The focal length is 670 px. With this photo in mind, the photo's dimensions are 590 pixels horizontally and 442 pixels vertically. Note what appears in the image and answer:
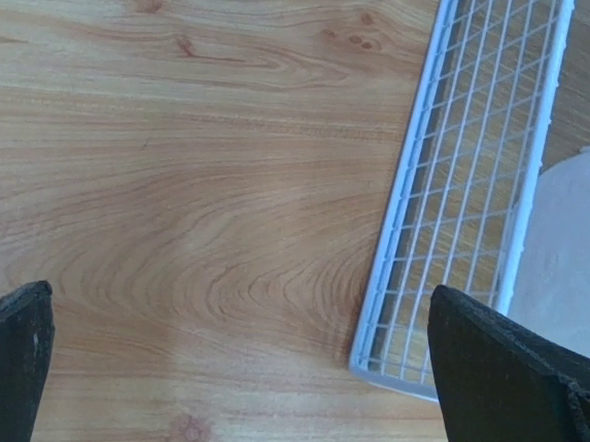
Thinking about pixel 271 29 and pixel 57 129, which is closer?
pixel 57 129

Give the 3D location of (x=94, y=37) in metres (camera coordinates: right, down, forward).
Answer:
(-0.074, -0.067, 0.239)

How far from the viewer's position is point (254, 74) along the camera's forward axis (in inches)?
10.23

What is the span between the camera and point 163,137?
0.245m

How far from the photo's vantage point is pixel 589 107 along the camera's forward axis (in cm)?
31.6

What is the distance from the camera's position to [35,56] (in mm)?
231

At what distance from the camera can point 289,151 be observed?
10.32 inches

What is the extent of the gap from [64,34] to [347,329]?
0.504 ft

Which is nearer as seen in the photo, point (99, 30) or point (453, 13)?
point (99, 30)

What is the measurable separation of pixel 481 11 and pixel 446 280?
0.120 meters

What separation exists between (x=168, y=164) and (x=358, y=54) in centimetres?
9.3

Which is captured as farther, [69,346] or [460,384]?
[69,346]

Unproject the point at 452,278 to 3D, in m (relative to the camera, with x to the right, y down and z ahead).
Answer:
(0.064, 0.023, 0.281)

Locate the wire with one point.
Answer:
[473,152]

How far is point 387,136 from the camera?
278mm

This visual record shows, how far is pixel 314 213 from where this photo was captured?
263 millimetres

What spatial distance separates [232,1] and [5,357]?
0.602ft

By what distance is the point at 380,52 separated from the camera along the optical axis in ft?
0.921
